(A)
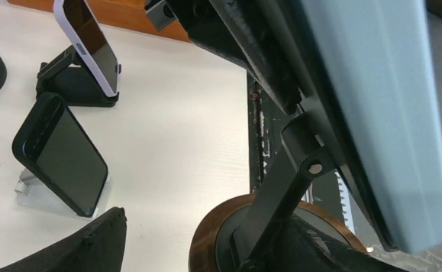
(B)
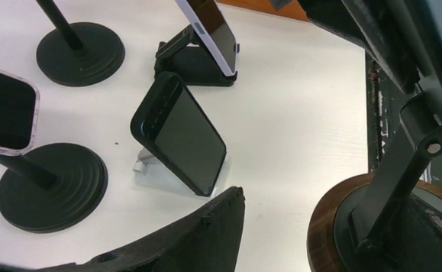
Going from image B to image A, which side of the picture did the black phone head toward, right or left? left
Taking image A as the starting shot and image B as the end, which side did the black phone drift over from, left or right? left
